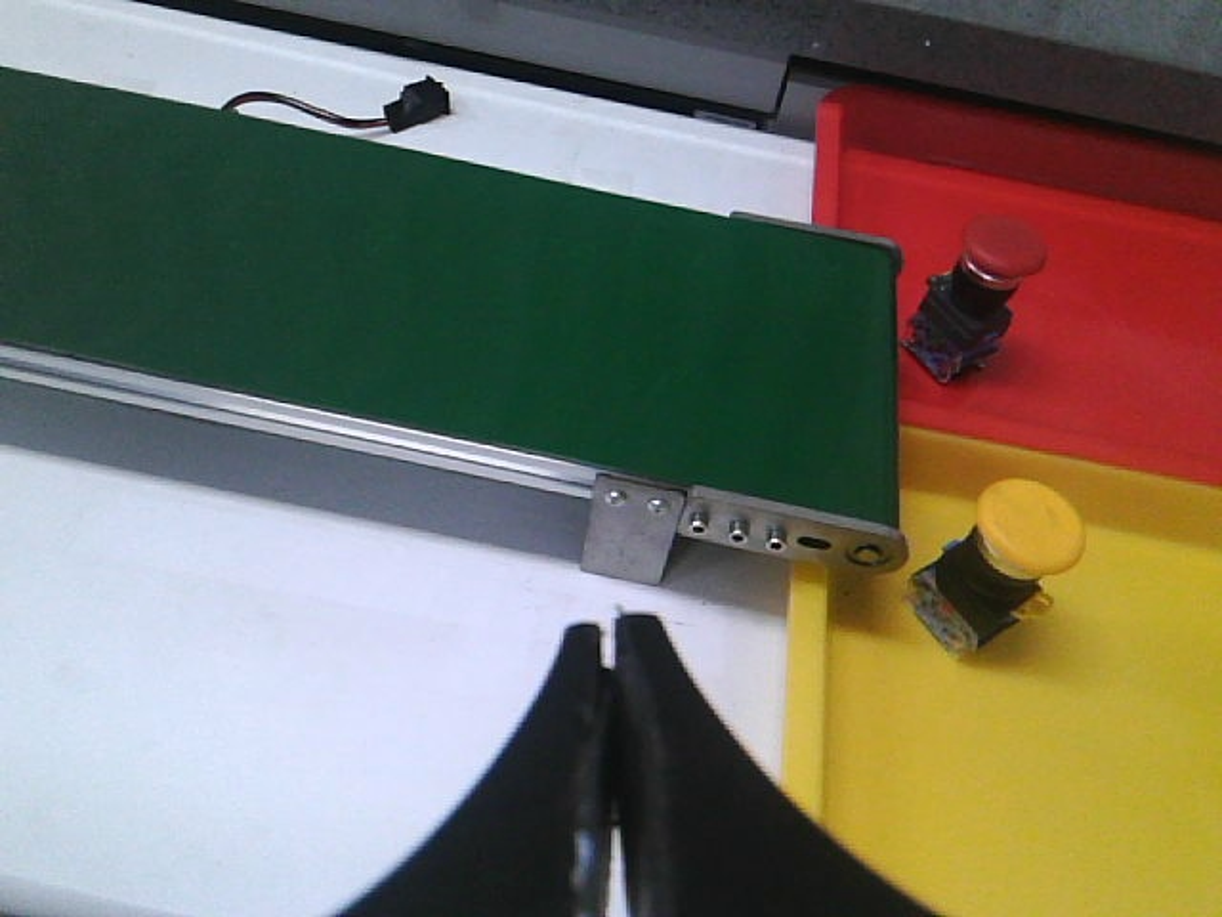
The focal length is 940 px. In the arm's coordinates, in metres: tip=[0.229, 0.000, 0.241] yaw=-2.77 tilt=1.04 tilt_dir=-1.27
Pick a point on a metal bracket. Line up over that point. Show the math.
Metal bracket: pixel (634, 514)
Where the gripper would land: below the picture
Offset right in the picture ≈ 0.025 m
Offset up in the picture ≈ 0.147 m
Picture right, in the arm's axes = (cos(yaw), sin(yaw)) = (cos(-2.77), sin(-2.77)) = (-0.932, -0.363)
Picture up, in the arm's axes = (-sin(yaw), cos(yaw)) = (0.363, -0.932)
Move = offset right · picture right + offset up · picture up = 0.025 · (-0.932, -0.363) + 0.147 · (0.363, -0.932) = (0.030, -0.146) m
Target = tip + move = (0.229, 0.000) + (0.030, -0.146) = (0.259, -0.146) m
Length of the move = √(0.030² + (-0.146)²) = 0.149 m
Lined up before the move (within 0.02 m)? 0.149 ≥ 0.02, so no
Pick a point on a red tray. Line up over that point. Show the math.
Red tray: pixel (1104, 373)
Where the gripper would land: below the picture
Offset right in the picture ≈ 0.273 m
Offset up in the picture ≈ 0.277 m
Picture right, in the arm's axes = (cos(yaw), sin(yaw)) = (cos(-2.77), sin(-2.77)) = (-0.932, -0.363)
Picture up, in the arm's axes = (-sin(yaw), cos(yaw)) = (0.363, -0.932)
Move = offset right · picture right + offset up · picture up = 0.273 · (-0.932, -0.363) + 0.277 · (0.363, -0.932) = (-0.154, -0.357) m
Target = tip + move = (0.229, 0.000) + (-0.154, -0.357) = (0.075, -0.357) m
Length of the move = √((-0.154)² + (-0.357)²) = 0.389 m
Lined up before the move (within 0.02 m)? 0.389 ≥ 0.02, so no
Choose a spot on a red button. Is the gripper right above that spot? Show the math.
Red button: pixel (1003, 247)
Where the gripper would land: below the picture
Offset right in the picture ≈ 0.187 m
Offset up in the picture ≈ 0.275 m
Picture right, in the arm's axes = (cos(yaw), sin(yaw)) = (cos(-2.77), sin(-2.77)) = (-0.932, -0.363)
Picture up, in the arm's axes = (-sin(yaw), cos(yaw)) = (0.363, -0.932)
Move = offset right · picture right + offset up · picture up = 0.187 · (-0.932, -0.363) + 0.275 · (0.363, -0.932) = (-0.074, -0.324) m
Target = tip + move = (0.229, 0.000) + (-0.074, -0.324) = (0.155, -0.324) m
Length of the move = √((-0.074)² + (-0.324)²) = 0.332 m
Lined up (within 0.02 m)? 0.332 ≥ 0.02, so no
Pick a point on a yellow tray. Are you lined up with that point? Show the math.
Yellow tray: pixel (1037, 774)
Where the gripper would land: below the picture
Offset right in the picture ≈ 0.180 m
Offset up in the picture ≈ 0.075 m
Picture right, in the arm's axes = (cos(yaw), sin(yaw)) = (cos(-2.77), sin(-2.77)) = (-0.932, -0.363)
Picture up, in the arm's axes = (-sin(yaw), cos(yaw)) = (0.363, -0.932)
Move = offset right · picture right + offset up · picture up = 0.180 · (-0.932, -0.363) + 0.075 · (0.363, -0.932) = (-0.141, -0.135) m
Target = tip + move = (0.229, 0.000) + (-0.141, -0.135) = (0.088, -0.135) m
Length of the move = √((-0.141)² + (-0.135)²) = 0.195 m
Lined up (within 0.02 m)? 0.195 ≥ 0.02, so no
